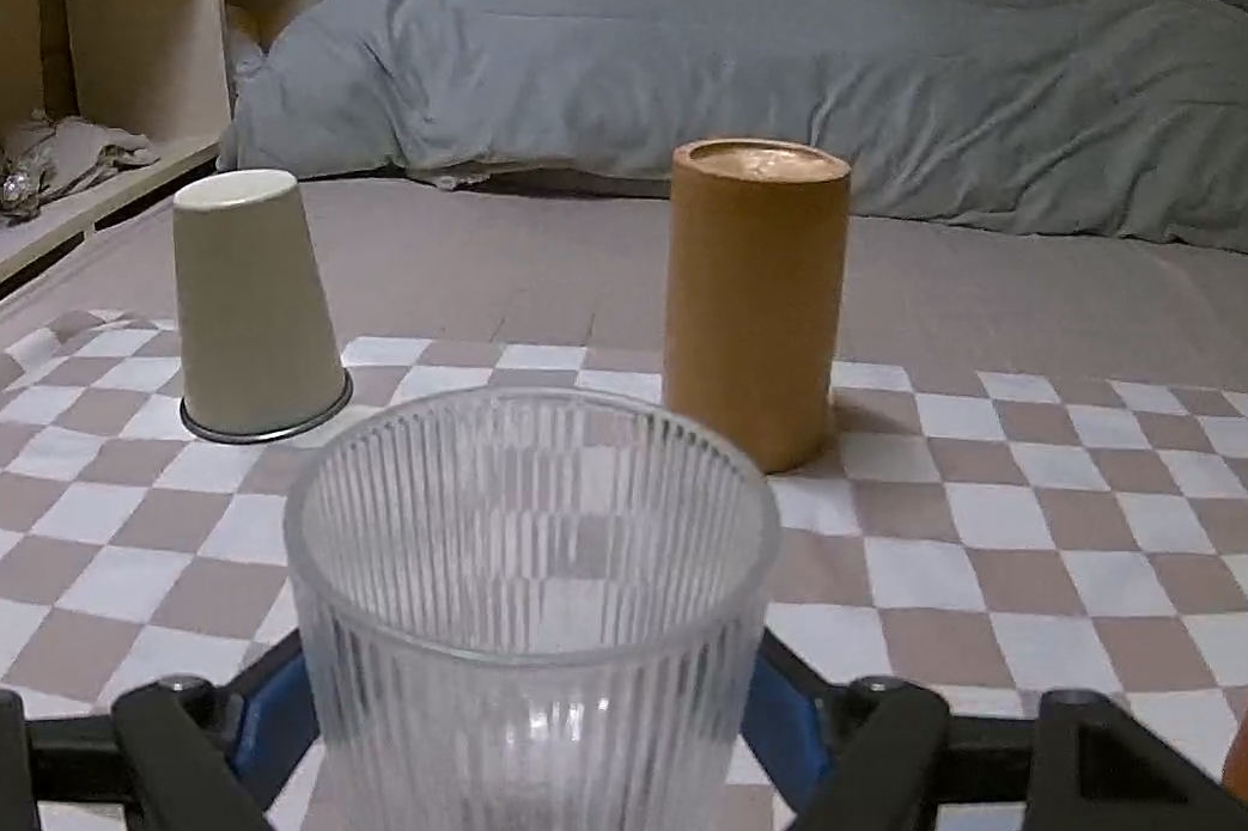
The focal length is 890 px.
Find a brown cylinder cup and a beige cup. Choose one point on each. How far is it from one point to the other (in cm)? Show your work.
Brown cylinder cup: at (760, 214), depth ≈ 30.3 cm
Beige cup: at (255, 322), depth ≈ 36.8 cm
Offset in the image plane ≈ 20.2 cm
Depth offset = 36.8 − 30.3 = 6.5 cm
Straight-line distance = √(offset in the image plane² + depth offset²) = √(20.2² + 6.5²) = 21.2 cm
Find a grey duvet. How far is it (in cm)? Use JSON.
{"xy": [993, 85], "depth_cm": 89.5}
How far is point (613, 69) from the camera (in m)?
0.92
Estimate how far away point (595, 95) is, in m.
0.92
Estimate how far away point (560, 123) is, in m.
0.92
